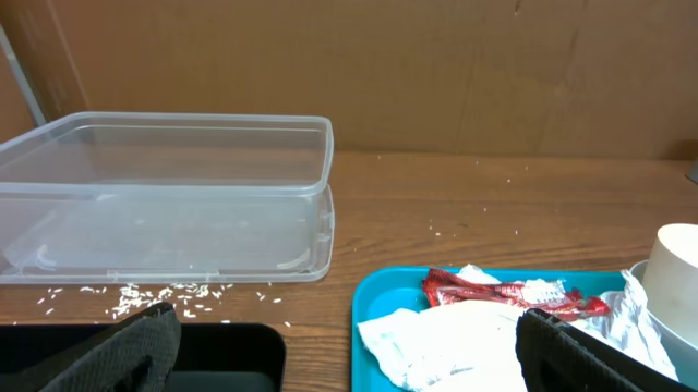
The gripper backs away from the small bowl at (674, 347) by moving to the left.
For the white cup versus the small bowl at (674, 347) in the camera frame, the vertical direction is up.
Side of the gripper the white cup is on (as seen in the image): right
